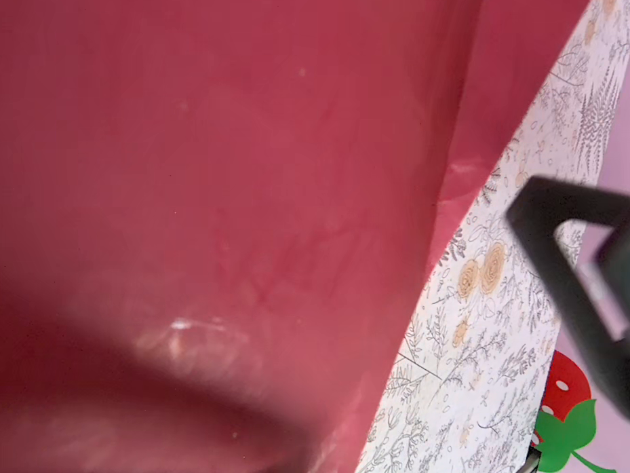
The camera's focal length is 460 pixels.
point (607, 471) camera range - 55.0 centimeters.
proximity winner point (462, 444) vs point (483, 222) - Point (483, 222).
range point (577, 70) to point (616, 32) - 10.6 centimeters.
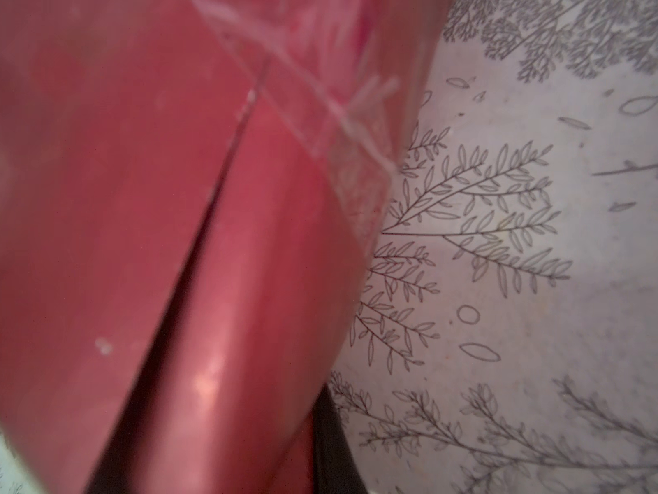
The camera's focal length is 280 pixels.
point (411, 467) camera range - 9.9 centimeters.
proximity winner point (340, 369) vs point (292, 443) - Point (292, 443).
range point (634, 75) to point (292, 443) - 13.6 centimeters.
